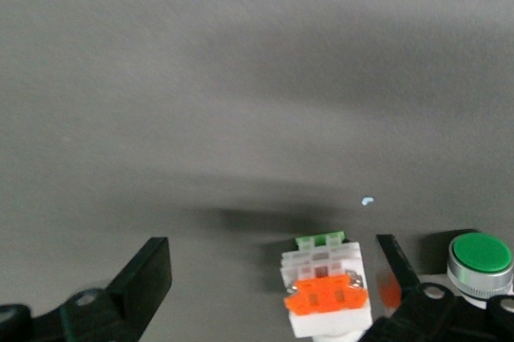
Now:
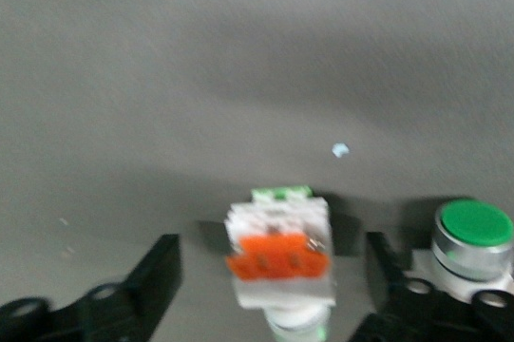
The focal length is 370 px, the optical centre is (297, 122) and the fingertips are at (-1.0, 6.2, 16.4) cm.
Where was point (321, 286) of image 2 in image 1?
[361, 315]
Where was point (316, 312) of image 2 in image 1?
[357, 335]
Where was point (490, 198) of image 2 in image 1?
[491, 229]
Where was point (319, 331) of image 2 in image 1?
out of view
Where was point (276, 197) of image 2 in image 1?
[318, 243]
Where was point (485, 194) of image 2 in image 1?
[487, 227]
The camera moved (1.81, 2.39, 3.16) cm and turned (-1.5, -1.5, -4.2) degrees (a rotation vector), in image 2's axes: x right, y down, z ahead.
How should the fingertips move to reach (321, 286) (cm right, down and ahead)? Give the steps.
In image 1: (361, 315)
Lens distortion: small
Without the rotation = (361, 315) rotated by (1.5, 1.5, 4.2) degrees = (356, 308)
Parallax in x = 356 − 321 = 35 px
Pixels from centre = 356 − 297 = 59 px
Depth = (focal length × move right − pixels from centre × move ahead) / parallax = (370 × 1.81 − 59 × 3.16) / 35 = (669.7 − 186.44) / 35 = 483.26 / 35 = 13.8 cm
Right of the camera = (x − centre x) × depth / focal length = (321 − 297) × 13.8 / 370 = 0.9 cm
Down from the camera = (y − centre y) × depth / focal length = (286 − 122) × 13.8 / 370 = 6.1 cm
From the fingertips = (right, down, depth) − fingertips = (0.9, 6.1, 13.8) − (-1.0, 6.2, 16.4) = (1.9, -0.1, -2.6) cm
Between the fingers? maybe
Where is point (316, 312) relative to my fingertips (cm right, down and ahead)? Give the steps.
In image 1: (357, 335)
Lens distortion: small
Without the rotation = (357, 335) rotated by (1.5, 1.5, 4.2) degrees = (351, 327)
Parallax in x = 351 − 316 = 35 px
Pixels from centre = 351 − 297 = 54 px
Depth = (focal length × move right − pixels from centre × move ahead) / parallax = (370 × 1.81 − 54 × 3.16) / 35 = (669.7 − 170.64) / 35 = 499.06 / 35 = 14.3 cm
Right of the camera = (x − centre x) × depth / focal length = (316 − 297) × 14.3 / 370 = 0.7 cm
Down from the camera = (y − centre y) × depth / focal length = (312 − 122) × 14.3 / 370 = 7.3 cm
From the fingertips = (right, down, depth) − fingertips = (0.7, 7.3, 14.3) − (-1.0, 6.2, 16.4) = (1.7, 1.1, -2.1) cm
Between the fingers? maybe
